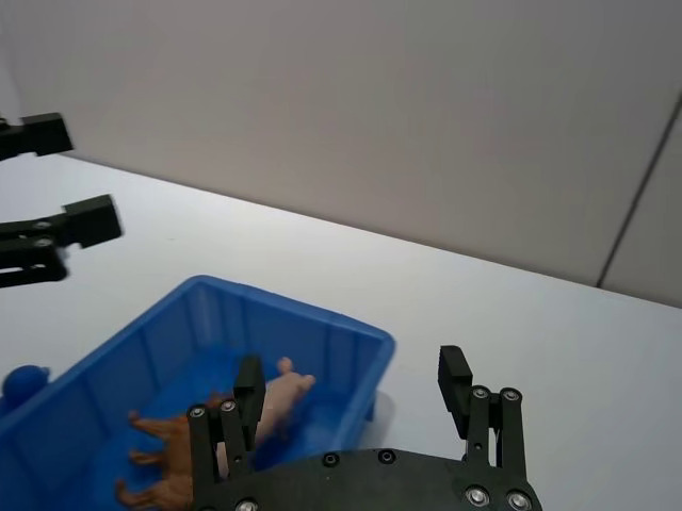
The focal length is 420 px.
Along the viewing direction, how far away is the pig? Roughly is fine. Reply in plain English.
Maybe 28 cm.
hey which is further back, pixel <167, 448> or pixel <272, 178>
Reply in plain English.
Looks like pixel <272, 178>.
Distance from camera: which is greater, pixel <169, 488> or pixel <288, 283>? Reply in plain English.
Looks like pixel <288, 283>.
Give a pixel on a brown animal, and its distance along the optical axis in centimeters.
<176, 458>, 26 cm
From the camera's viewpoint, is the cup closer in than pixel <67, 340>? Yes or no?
I can't find the cup in this picture.
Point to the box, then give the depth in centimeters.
<278, 324>, 33 cm
